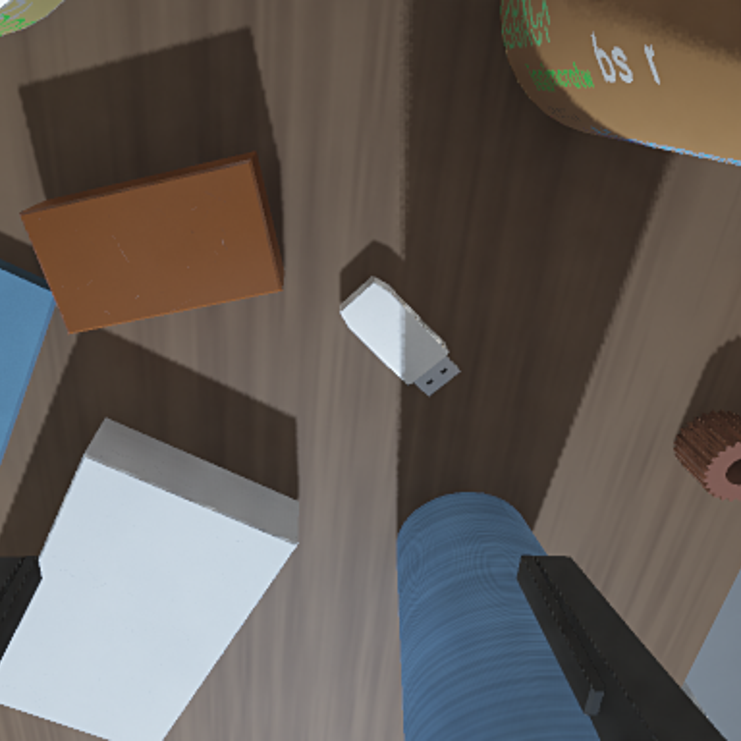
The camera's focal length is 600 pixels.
In image terms, is the surface at (631,452) left of the end effector? (yes/no) Answer: No
Which side would I find the cup on relative to my fingers, left or right? Answer: Right
How far sideways must you move the gripper to be aligned with the block at pixel (159,244)? Roughly is fine. Answer: 4 centimeters left
